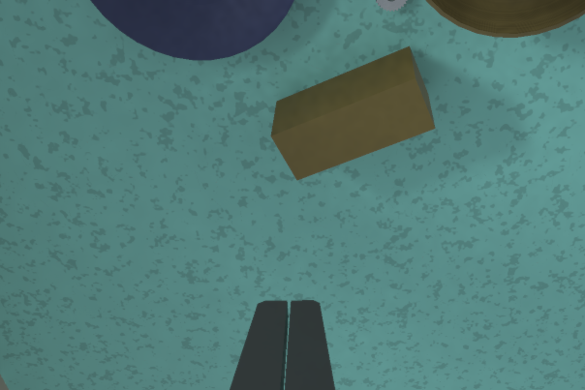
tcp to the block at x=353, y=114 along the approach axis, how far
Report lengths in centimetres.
36.9 centimetres.
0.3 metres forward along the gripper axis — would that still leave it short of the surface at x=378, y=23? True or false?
true
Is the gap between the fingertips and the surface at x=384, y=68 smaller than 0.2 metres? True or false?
false
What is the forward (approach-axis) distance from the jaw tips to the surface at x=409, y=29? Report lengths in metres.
Looks like 0.426 metres.
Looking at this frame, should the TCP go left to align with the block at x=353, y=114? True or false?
false
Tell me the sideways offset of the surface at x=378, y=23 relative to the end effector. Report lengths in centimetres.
Best guess: 4.7 centimetres to the right.
